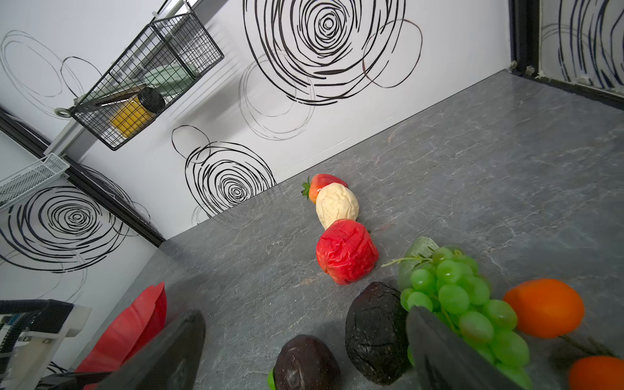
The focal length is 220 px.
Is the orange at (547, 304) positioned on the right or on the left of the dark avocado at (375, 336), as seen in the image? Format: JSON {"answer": "right"}
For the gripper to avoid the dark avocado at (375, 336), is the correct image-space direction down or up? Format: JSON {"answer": "up"}
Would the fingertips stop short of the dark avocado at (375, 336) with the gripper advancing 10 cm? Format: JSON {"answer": false}
